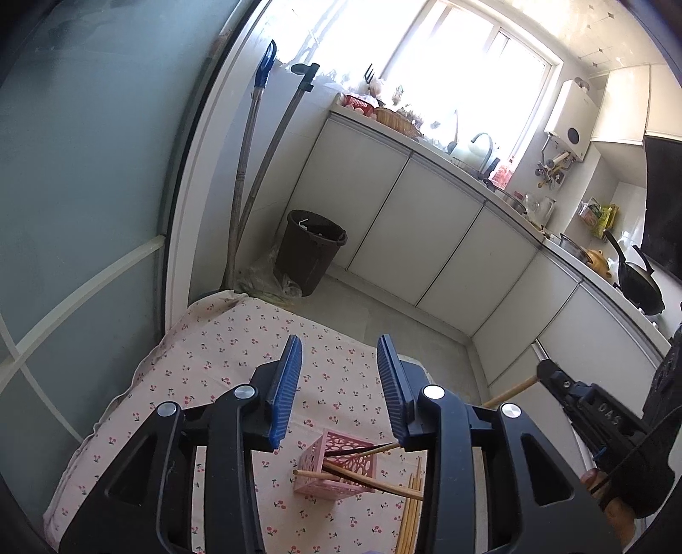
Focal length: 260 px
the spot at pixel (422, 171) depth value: 1036 mm
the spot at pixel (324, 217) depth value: 1160 mm
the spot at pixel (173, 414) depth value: 62 mm
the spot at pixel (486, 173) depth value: 1371 mm
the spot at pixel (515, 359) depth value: 922 mm
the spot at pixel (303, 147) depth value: 967 mm
